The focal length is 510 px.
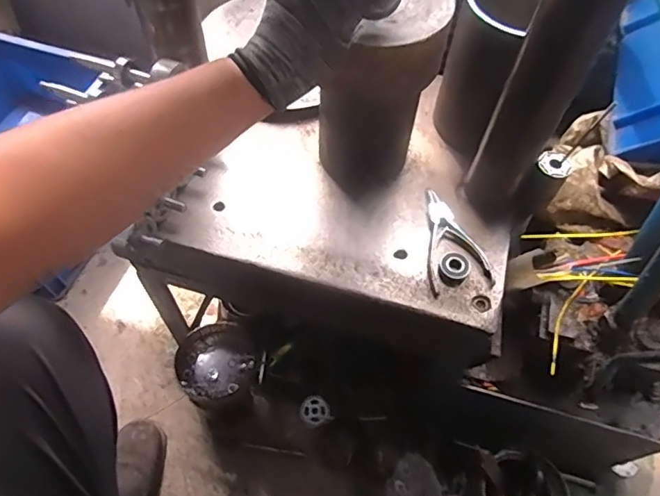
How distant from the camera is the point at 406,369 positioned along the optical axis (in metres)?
0.927

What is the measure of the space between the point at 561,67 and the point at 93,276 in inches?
36.75

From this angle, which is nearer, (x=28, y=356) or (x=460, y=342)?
(x=28, y=356)

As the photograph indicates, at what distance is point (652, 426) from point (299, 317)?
583 millimetres

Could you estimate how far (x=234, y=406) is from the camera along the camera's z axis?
87.9cm

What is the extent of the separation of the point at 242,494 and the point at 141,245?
0.510m

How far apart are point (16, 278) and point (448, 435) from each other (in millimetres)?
731

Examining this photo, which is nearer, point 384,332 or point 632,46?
point 632,46

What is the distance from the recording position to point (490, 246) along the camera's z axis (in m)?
0.598

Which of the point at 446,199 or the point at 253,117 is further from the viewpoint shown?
the point at 446,199

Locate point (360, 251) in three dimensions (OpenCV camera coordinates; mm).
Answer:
(35, 4, 588)

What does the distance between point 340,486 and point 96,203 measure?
0.689m

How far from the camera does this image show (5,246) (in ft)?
0.995

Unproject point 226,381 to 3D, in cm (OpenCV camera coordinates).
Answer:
(-16.3, 21.0, 81.1)

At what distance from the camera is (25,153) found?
315 millimetres

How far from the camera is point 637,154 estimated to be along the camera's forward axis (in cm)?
73.0

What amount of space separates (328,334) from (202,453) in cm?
30.3

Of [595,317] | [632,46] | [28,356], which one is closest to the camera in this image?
[28,356]

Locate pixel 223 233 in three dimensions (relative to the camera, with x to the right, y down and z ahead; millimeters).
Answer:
(-125, -18, 599)

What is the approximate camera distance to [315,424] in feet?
2.976

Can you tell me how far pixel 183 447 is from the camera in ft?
2.924

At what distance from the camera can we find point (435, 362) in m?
0.910

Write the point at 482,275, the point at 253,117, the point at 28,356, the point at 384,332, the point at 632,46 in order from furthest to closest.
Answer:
1. the point at 384,332
2. the point at 632,46
3. the point at 482,275
4. the point at 28,356
5. the point at 253,117
